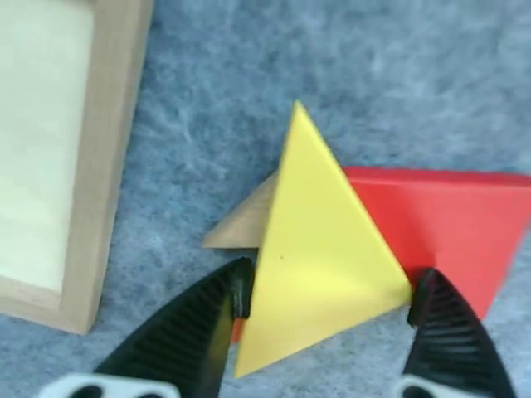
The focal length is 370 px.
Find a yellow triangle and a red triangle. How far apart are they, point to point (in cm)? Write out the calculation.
Yellow triangle: pixel (330, 275), depth ≈ 10.7 cm
Red triangle: pixel (456, 221), depth ≈ 10.7 cm
Difference across the image ≈ 3.9 cm
Depth difference = 10.7 - 10.7 = 0.0 cm
Straight-line distance = √(difference across the image² + depth difference²) = √(3.9² + 0.0²) = 3.9 cm
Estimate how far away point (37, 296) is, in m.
0.13
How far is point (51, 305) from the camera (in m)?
0.13
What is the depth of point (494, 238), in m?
0.11
